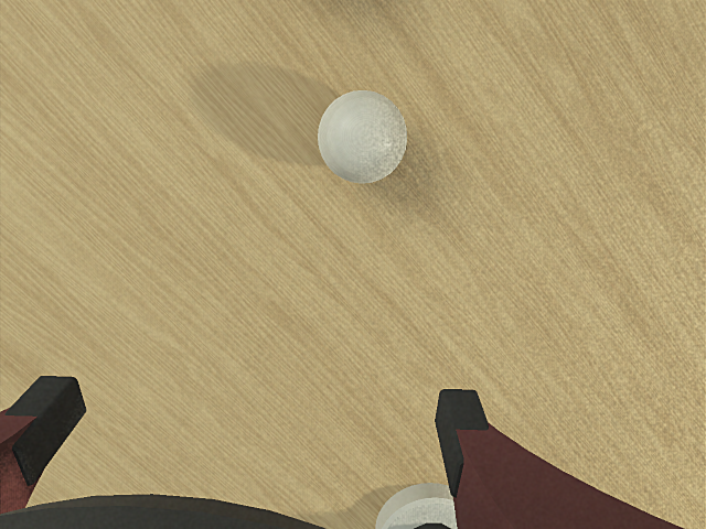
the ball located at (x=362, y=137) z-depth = 252 millimeters.
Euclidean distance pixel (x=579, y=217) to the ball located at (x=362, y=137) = 187 millimeters.
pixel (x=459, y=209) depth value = 323 millimeters.
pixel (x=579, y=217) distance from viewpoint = 331 millimeters.
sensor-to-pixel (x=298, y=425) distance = 359 millimeters.
